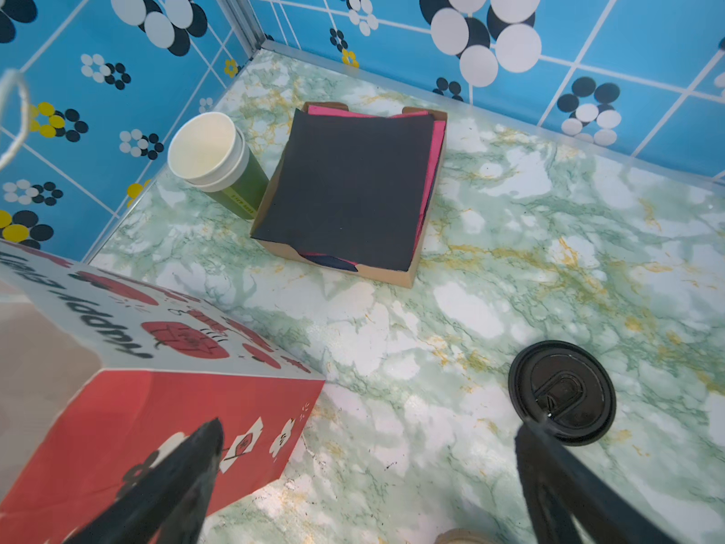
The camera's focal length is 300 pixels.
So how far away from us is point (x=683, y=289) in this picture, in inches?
I'd estimate 12.8 inches.
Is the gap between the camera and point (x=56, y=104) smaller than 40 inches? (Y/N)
Y
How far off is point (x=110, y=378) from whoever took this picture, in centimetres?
Around 11.2 centimetres.
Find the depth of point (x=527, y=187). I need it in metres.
The depth is 0.394 metres.
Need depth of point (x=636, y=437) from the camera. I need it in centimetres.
I'd say 29.1 centimetres.
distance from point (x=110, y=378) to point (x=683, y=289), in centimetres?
Looks like 48.4 centimetres.
